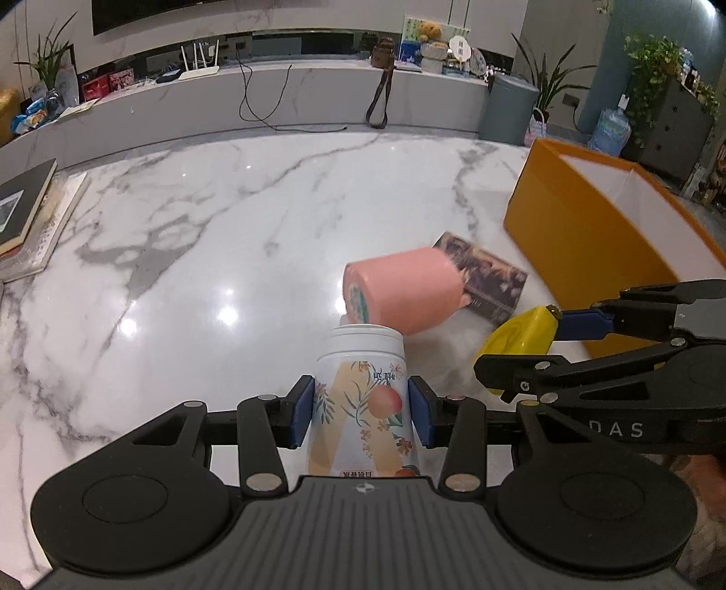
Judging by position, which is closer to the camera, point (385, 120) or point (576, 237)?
point (576, 237)

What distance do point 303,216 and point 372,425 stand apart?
256 millimetres

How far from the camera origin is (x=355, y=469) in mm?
118

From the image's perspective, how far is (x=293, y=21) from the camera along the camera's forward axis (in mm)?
1226

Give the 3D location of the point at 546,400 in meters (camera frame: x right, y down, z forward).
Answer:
(0.062, 0.033, 0.101)

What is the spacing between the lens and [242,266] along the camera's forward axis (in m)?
0.28

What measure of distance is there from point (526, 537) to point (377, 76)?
1.72m

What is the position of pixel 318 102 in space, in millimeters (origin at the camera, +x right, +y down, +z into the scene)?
(-222, -946, 1398)

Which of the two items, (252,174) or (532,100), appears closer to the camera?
(252,174)

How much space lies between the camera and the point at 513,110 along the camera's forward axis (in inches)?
54.11

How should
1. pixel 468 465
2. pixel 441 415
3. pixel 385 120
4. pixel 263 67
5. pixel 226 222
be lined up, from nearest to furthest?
pixel 468 465 < pixel 441 415 < pixel 226 222 < pixel 263 67 < pixel 385 120

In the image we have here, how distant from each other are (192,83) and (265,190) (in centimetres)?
135.4

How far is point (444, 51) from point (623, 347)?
178.3cm

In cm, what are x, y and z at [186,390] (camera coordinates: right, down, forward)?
(-12.3, 6.0, 20.3)

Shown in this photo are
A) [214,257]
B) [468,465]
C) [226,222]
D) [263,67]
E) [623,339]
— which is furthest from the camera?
[263,67]

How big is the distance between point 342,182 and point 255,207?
0.11 meters

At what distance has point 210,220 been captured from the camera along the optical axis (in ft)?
1.05

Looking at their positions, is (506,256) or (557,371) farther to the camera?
(506,256)

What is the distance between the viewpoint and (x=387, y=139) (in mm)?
484

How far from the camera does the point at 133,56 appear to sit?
3.601 feet

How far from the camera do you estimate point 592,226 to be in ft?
0.77

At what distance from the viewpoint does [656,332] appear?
127 millimetres

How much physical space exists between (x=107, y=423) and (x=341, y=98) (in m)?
1.62
